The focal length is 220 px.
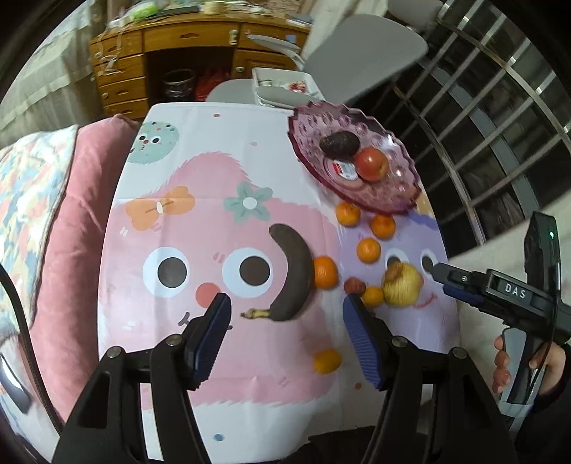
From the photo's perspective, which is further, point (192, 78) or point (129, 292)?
point (192, 78)

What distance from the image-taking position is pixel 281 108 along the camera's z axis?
43.9 cm

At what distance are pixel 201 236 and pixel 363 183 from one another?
0.32m

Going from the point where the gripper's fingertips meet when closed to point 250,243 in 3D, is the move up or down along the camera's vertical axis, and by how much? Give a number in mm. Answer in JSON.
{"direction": "up", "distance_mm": 33}

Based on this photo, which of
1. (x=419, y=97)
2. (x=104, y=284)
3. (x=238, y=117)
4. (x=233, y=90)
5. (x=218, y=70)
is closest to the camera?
(x=104, y=284)

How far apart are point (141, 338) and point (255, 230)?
22.0 cm

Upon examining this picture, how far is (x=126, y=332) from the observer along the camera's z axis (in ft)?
0.70

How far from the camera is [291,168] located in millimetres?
373

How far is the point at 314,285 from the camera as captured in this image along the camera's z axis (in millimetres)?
306

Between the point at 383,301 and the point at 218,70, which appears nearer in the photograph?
the point at 383,301

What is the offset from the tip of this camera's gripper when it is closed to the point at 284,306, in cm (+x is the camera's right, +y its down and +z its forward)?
(0.0, 4.2, 12.6)

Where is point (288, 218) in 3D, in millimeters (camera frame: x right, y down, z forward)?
(7, -35, 334)

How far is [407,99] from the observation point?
58.8 centimetres

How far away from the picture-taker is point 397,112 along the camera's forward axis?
2.158 ft

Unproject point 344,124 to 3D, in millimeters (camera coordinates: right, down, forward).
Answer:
(129, -254, 411)

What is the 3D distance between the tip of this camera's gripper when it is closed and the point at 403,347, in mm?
77

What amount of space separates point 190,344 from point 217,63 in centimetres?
155.3

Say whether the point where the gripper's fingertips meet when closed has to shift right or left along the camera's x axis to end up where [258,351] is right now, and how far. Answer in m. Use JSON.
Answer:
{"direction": "left", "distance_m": 0.032}

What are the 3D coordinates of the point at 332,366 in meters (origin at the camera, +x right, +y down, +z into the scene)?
(0.062, 0.159, 0.246)

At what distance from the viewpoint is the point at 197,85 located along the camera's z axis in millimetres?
1109

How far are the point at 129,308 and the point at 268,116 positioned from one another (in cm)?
43.6

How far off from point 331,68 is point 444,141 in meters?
0.46

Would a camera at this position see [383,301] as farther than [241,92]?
No

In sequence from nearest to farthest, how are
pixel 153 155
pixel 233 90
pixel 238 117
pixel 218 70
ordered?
pixel 153 155
pixel 238 117
pixel 233 90
pixel 218 70

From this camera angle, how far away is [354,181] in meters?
0.40

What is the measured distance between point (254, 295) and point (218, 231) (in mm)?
102

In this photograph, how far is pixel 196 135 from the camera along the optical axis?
35.0cm
